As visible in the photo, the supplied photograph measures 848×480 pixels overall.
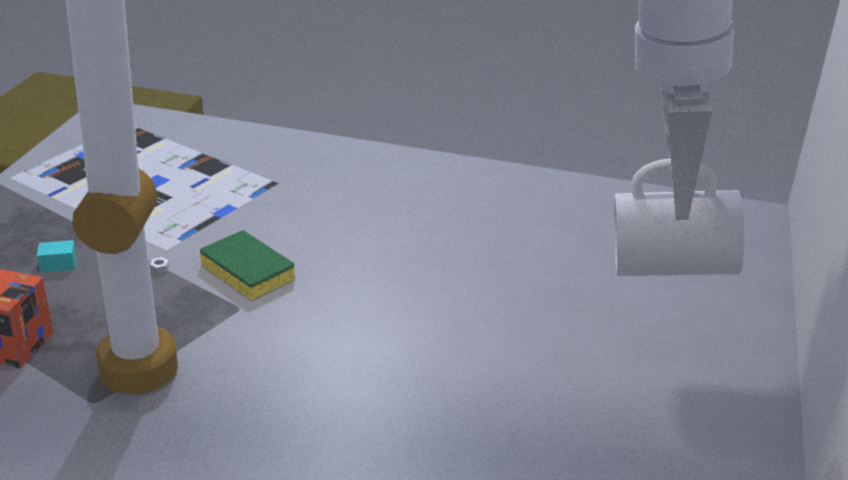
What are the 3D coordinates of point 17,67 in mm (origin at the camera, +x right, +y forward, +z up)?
(-1545, 4005, 656)

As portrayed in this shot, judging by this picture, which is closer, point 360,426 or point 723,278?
point 360,426

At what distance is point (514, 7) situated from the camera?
4.746 metres

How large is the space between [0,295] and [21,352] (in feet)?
0.208

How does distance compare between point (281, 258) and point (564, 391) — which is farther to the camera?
point (281, 258)

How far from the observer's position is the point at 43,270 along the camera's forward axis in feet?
4.078

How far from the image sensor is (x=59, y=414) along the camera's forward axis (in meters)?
1.041

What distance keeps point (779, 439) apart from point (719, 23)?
1.476ft

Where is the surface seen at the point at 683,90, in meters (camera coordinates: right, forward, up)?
(0.205, 0.833, 0.118)

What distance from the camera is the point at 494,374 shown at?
111.6cm

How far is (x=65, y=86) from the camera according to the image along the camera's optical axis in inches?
126.91

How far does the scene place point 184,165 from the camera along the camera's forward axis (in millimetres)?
1474

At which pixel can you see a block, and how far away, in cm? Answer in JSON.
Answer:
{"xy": [56, 256], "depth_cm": 123.6}

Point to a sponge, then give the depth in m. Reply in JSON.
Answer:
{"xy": [247, 264], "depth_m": 1.230}

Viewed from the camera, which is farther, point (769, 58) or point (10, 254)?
point (769, 58)

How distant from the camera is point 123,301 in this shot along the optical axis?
3.353 feet

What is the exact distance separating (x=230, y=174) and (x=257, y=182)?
45mm

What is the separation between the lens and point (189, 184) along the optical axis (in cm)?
143.0

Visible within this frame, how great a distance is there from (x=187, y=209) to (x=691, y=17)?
777 millimetres
